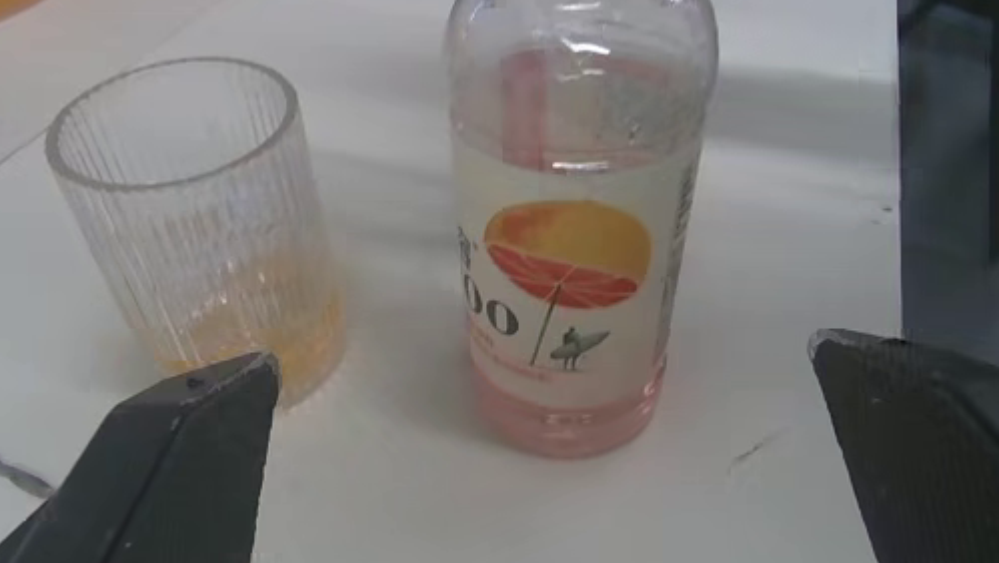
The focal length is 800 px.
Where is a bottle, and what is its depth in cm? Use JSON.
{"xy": [583, 45], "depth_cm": 16.2}
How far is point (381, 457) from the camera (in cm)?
24.2
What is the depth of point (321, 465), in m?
0.241
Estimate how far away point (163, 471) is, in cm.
6.8
